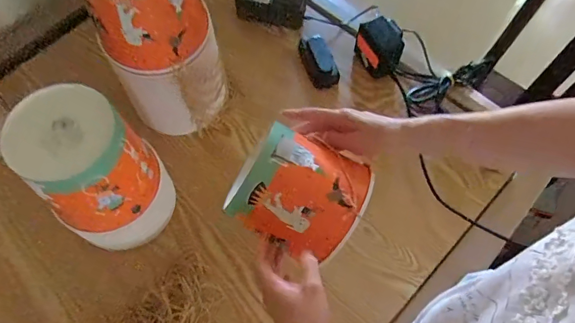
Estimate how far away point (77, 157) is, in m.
0.479
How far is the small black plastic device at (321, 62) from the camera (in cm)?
74.3
